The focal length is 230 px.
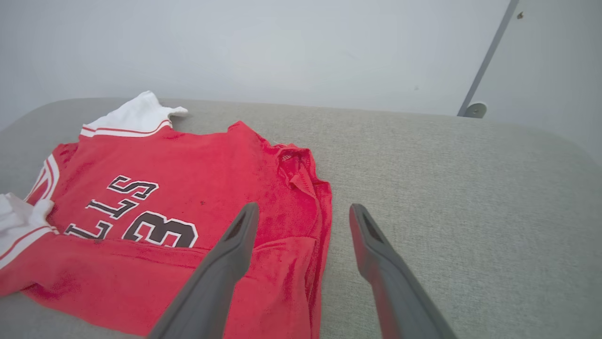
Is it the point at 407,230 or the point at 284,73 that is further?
the point at 284,73

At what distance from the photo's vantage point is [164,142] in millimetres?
326

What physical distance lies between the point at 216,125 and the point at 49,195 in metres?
0.230

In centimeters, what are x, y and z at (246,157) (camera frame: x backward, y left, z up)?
(-27.0, 6.3, 1.3)

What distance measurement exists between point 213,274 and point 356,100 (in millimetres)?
537

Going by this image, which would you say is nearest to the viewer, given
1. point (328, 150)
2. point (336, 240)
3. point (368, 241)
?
point (368, 241)

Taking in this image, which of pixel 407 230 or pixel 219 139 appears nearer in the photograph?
pixel 407 230

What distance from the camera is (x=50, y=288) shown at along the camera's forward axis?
0.201m

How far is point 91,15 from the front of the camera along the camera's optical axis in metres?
0.517

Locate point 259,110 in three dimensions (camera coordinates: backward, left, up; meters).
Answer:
(-0.390, 0.070, 0.099)

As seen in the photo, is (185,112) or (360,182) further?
(185,112)

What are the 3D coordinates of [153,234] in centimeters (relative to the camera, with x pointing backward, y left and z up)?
(-23.5, 15.1, -6.7)

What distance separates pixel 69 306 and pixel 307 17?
52.9 cm

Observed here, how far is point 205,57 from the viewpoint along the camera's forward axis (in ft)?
1.780

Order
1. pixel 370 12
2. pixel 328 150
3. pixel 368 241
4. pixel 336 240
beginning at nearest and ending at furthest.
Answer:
pixel 368 241, pixel 336 240, pixel 328 150, pixel 370 12

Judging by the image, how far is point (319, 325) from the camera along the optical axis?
17.7 cm

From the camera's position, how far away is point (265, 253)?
7.92 inches

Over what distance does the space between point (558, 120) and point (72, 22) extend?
3.879 feet

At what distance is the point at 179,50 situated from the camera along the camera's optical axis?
0.542 meters

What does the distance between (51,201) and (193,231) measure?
205 millimetres

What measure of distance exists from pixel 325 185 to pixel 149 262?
0.184 metres

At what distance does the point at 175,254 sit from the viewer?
0.710ft

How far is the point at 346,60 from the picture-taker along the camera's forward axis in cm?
48.4
